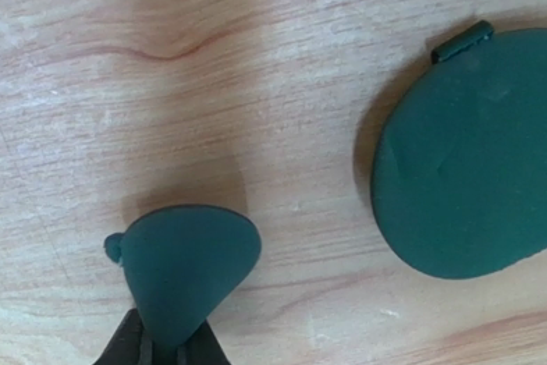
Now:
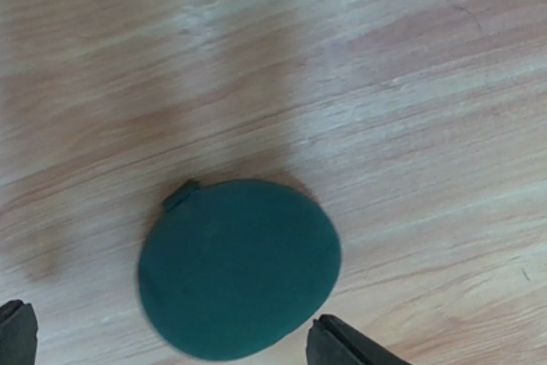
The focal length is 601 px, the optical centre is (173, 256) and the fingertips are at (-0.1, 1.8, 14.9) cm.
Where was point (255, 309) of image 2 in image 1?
[519, 209]
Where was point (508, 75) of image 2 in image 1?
out of view
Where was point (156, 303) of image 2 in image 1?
[399, 183]
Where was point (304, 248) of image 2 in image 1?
out of view
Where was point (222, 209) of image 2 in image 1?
[519, 65]
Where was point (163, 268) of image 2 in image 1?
[419, 137]
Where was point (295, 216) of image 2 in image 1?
out of view
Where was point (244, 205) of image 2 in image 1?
out of view
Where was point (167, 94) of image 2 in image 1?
out of view
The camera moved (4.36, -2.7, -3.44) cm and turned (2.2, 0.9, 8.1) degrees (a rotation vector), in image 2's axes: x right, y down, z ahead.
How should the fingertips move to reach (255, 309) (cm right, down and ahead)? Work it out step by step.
In image 1: (519, 209)
Lens distortion: small
Corrected for the turn = (519, 209) rotated by (-2.2, -0.9, -8.1) degrees = (497, 185)
Parallax in x = 497 - 255 = 242 px
Pixels from centre = 497 - 173 = 324 px
Depth = (focal length · move right - pixels from centre · move ahead) / parallax = (601 · 4.36 - 324 · (-3.44)) / 242 = (2620.36 - (-1114.56)) / 242 = 3734.92 / 242 = 15.4 cm
Right of the camera = (x - centre x) · depth / focal length = (255 - 173) · 15.4 / 601 = 2.1 cm
Down from the camera = (y - centre y) · depth / focal length = (309 - 256) · 15.4 / 601 = 1.4 cm
From the fingertips = (right, down, depth) - fingertips = (2.1, 1.4, 15.4) - (-0.1, 1.8, 14.9) = (2.2, -0.4, 0.5) cm
Between the fingers? maybe
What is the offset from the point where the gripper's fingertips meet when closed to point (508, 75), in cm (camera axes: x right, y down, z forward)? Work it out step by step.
In image 1: out of view, so can't triangulate
Depth ≈ 13.8 cm
Right of the camera = (x - centre x) · depth / focal length = (508 - 173) · 13.8 / 601 = 7.7 cm
Down from the camera = (y - centre y) · depth / focal length = (75 - 256) · 13.8 / 601 = -4.2 cm
From the fingertips = (right, down, depth) - fingertips = (7.7, -4.2, 13.8) - (-0.1, 1.8, 14.9) = (7.8, -6.0, -1.1) cm
Between the fingers? no
